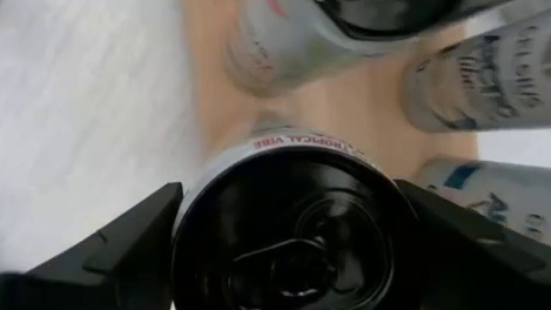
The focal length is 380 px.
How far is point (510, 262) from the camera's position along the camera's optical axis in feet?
0.217

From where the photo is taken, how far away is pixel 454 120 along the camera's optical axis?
0.739 ft

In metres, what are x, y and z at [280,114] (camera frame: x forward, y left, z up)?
(0.253, -0.003, 0.027)

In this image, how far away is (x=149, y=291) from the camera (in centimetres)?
7.4

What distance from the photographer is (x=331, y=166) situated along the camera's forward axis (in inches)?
3.37

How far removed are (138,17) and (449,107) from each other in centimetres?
22.1

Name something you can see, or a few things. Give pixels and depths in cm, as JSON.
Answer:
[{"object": "black-topped can", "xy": [300, 254], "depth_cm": 8.4}]

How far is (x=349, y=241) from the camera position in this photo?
0.281 feet

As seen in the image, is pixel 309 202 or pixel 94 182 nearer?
pixel 309 202

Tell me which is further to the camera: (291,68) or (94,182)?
(94,182)

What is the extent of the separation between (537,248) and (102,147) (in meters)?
0.266

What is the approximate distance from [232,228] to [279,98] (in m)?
0.176

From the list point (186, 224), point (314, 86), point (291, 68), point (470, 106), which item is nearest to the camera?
point (186, 224)

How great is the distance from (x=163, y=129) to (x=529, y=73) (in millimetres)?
224

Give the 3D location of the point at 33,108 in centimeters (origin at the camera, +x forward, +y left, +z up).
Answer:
(26.0, 17.4, 3.3)

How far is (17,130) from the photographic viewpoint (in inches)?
10.15

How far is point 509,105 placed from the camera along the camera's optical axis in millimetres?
184

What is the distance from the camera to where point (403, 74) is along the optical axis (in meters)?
0.270
